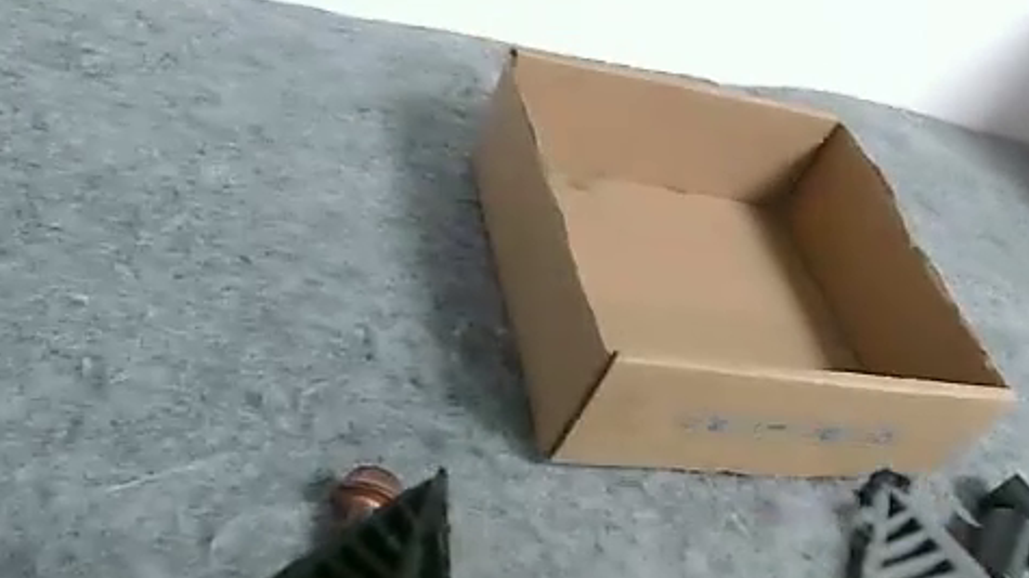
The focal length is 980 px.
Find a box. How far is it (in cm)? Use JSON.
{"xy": [796, 418], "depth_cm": 29.9}
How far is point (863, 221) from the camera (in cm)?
39.0
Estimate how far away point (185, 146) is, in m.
0.34
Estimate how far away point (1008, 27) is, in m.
0.52
